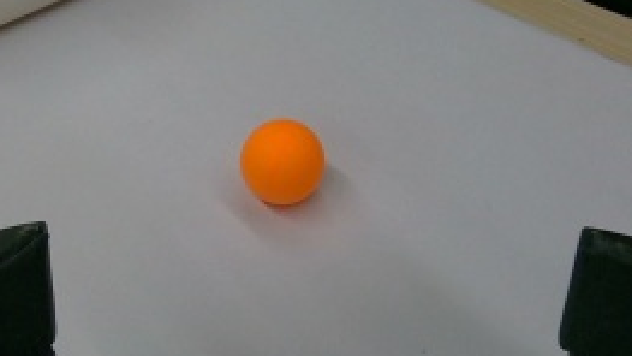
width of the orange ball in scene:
3.7 centimeters
